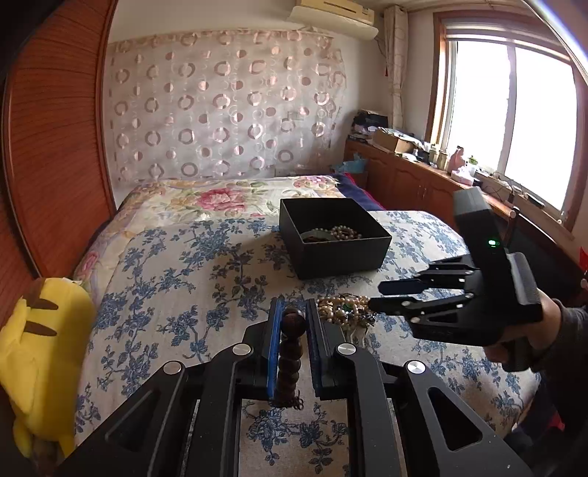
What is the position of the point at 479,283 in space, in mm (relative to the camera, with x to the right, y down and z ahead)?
(173, 32, 156)

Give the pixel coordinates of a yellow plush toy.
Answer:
(40, 352)

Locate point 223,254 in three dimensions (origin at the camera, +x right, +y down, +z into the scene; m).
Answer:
(-0.103, 0.006, 0.322)

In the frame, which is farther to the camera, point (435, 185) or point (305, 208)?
point (435, 185)

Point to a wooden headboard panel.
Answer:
(48, 147)

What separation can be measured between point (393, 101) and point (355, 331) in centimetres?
233.8

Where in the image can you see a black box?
(333,239)

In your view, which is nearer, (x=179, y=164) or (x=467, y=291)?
(x=467, y=291)

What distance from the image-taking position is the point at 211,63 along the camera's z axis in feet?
4.496

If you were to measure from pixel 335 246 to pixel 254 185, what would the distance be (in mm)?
1178

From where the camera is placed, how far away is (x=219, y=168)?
1.985 m

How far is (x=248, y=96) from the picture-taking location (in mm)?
1672

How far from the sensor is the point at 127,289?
24.1cm

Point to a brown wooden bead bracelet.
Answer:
[290,352]

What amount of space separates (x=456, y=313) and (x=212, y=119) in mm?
2157

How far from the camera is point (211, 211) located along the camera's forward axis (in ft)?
3.470

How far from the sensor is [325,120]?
1.986 m

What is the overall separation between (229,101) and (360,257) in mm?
2016

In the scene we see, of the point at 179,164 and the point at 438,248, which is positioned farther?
the point at 179,164

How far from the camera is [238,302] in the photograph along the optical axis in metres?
0.252

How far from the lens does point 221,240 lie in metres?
0.349
